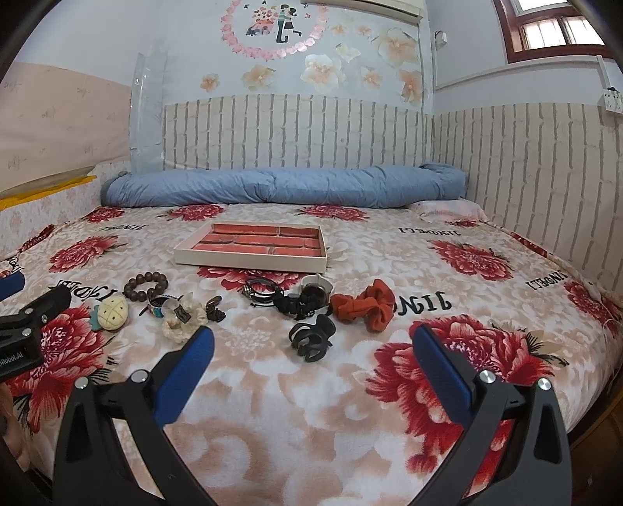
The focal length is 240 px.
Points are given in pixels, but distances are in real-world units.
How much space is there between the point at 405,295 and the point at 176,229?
68.8 centimetres

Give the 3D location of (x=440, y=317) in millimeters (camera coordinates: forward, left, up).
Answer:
(346, -212, -102)

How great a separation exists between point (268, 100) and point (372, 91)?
67.8 centimetres

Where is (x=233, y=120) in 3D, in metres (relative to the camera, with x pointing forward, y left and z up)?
(1.275, 0.492, 0.843)

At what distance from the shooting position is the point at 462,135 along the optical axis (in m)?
1.086

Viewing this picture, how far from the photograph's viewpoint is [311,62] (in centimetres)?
116.2

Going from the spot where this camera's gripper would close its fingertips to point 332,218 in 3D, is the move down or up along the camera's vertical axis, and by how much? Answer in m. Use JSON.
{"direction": "up", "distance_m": 0.171}

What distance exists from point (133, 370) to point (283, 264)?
1.111ft

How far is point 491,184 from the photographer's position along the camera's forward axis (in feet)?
3.015

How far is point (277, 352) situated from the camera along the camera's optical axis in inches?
10.60

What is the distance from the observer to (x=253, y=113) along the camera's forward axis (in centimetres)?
127.2

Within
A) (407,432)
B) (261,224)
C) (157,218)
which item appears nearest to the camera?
(407,432)

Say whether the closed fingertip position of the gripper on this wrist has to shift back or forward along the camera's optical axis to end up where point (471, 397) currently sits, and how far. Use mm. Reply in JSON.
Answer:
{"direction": "back", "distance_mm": 72}

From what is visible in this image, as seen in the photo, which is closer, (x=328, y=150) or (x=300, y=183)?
(x=300, y=183)

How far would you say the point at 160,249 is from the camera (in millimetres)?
519

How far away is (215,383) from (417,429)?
207mm

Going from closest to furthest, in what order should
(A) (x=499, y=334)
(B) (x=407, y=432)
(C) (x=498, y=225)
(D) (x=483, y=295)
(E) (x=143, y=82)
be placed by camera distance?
(B) (x=407, y=432)
(A) (x=499, y=334)
(D) (x=483, y=295)
(C) (x=498, y=225)
(E) (x=143, y=82)

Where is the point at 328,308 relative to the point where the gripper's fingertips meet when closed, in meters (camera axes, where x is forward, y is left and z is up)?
(0.241, -0.023, -0.047)

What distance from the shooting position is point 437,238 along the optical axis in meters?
0.744

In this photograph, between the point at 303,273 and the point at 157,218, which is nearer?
the point at 303,273

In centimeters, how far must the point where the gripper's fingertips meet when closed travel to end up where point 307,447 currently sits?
13.0

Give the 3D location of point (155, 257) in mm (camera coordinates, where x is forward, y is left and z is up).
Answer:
(477, 370, -5)

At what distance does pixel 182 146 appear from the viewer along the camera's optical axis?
4.240ft

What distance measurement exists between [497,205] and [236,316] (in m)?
1.207

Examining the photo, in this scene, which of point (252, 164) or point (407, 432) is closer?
point (407, 432)

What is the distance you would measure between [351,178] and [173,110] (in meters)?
1.255

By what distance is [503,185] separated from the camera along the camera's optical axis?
0.839 meters
